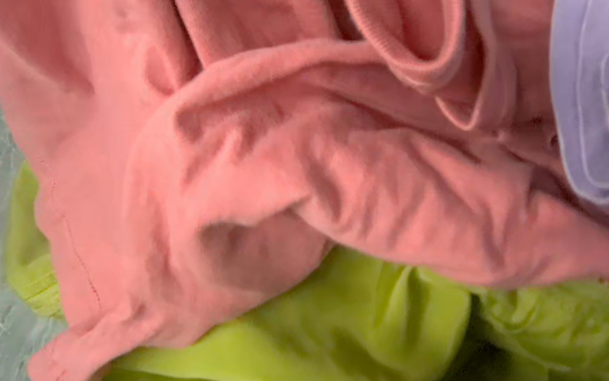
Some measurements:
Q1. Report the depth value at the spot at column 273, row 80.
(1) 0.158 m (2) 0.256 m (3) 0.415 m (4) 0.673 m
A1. (1) 0.158 m

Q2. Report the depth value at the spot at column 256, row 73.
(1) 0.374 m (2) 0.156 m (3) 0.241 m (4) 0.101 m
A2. (2) 0.156 m

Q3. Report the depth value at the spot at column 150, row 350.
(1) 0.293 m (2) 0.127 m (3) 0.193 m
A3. (3) 0.193 m

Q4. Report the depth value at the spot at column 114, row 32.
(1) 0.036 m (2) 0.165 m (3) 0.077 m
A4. (2) 0.165 m

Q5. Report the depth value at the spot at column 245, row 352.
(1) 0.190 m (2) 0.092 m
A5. (1) 0.190 m

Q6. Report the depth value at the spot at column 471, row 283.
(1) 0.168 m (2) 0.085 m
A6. (1) 0.168 m

